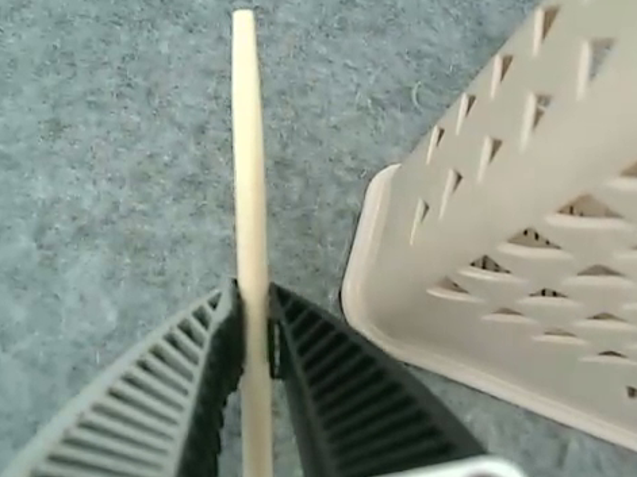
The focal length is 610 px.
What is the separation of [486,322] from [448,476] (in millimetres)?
93

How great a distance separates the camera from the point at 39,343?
16.5cm

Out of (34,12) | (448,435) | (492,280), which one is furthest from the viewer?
(34,12)

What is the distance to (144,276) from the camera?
0.587 ft

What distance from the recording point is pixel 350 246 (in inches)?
8.31

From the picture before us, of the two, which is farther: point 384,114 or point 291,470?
point 384,114

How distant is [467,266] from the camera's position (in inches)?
5.79

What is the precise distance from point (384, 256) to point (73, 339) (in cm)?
9.3

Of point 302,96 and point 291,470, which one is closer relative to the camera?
point 291,470

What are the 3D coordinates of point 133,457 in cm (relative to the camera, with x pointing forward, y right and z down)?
(8.6, -2.6, 3.0)

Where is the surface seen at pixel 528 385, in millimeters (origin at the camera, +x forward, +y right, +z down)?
(196, 66, 46)

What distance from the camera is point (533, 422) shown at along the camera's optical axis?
0.20m

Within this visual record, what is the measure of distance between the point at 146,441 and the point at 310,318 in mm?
41

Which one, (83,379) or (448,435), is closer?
(448,435)

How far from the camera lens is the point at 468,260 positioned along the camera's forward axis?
0.14m

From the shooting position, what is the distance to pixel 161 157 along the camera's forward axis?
19.5cm

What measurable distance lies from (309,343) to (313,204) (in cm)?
10.3

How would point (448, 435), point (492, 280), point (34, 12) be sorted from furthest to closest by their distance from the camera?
point (34, 12) > point (492, 280) > point (448, 435)

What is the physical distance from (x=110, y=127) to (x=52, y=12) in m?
0.05

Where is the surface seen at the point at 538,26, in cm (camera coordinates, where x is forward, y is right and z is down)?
(13.5, 4.9, -4.7)

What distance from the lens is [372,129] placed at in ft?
0.76

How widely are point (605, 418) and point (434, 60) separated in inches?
5.86

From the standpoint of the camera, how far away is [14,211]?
17.4cm
